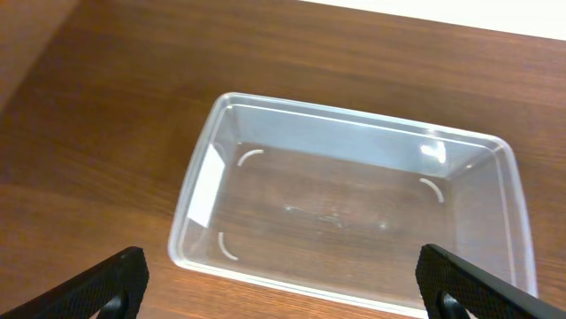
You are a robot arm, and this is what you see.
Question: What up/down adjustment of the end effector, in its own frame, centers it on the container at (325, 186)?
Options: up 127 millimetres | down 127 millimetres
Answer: down 127 millimetres

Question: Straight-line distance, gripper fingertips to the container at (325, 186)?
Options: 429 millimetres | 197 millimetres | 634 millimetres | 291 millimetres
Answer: 291 millimetres

